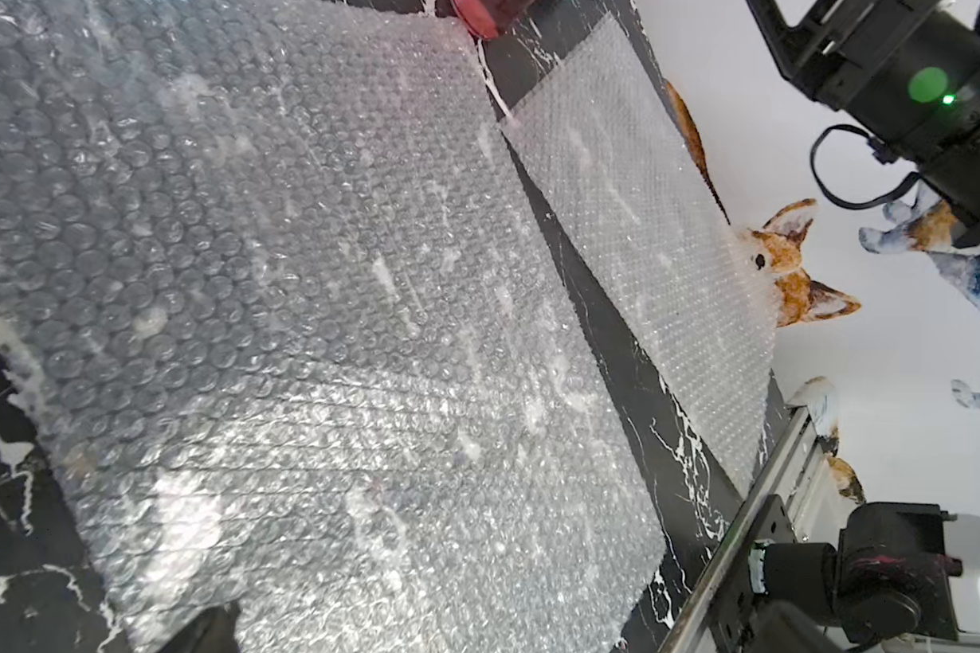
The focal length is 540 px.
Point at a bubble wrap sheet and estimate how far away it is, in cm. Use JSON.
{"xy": [238, 209], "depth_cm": 24.2}
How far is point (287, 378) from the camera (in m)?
0.238
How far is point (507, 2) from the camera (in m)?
0.383
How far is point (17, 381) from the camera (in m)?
0.176
